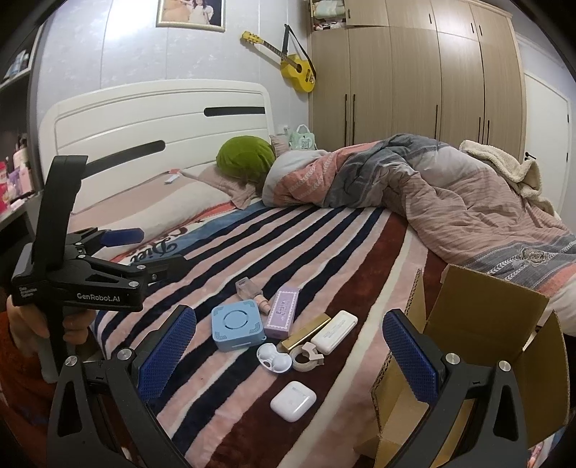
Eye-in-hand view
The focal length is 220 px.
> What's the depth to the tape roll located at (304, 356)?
approx. 0.294m
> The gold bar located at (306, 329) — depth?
approx. 0.323m
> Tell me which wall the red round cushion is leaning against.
The round cushion is green, and it's on the bed.
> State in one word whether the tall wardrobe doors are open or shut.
Shut
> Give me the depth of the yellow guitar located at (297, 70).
approx. 1.496m
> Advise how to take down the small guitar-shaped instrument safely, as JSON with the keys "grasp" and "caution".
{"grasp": "Hold it by the neck while supporting the body", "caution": "Free it from the wall gently and avoid pulling on the strings"}
